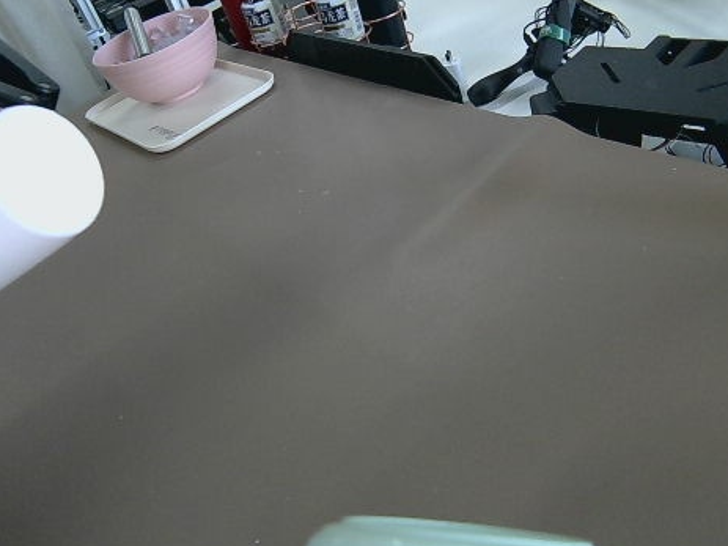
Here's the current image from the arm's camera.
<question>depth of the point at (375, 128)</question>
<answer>87.0 centimeters.</answer>
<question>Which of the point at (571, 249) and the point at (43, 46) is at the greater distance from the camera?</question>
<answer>The point at (43, 46).</answer>
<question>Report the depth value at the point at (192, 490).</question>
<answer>52.6 centimeters.</answer>
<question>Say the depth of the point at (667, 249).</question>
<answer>56.2 centimeters.</answer>
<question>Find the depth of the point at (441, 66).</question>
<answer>87.1 centimeters.</answer>
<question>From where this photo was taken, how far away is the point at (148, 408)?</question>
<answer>60.8 centimeters.</answer>
